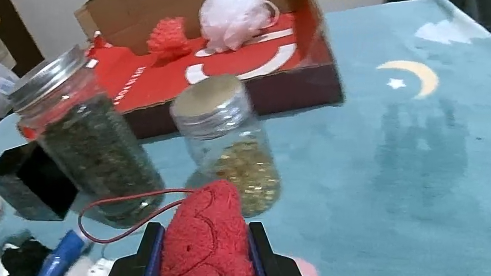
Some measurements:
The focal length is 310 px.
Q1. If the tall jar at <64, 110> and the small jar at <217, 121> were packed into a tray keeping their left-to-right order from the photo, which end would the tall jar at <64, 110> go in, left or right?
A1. Left.

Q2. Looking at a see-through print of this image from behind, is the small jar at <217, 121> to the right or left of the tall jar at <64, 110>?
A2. Left.

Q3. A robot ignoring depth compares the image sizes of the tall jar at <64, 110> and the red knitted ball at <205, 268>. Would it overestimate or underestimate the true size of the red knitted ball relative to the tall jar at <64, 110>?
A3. Overestimate.

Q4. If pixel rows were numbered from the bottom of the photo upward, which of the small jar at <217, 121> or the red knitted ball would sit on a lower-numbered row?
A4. The red knitted ball.

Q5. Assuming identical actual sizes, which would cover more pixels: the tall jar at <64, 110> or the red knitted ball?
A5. The red knitted ball.

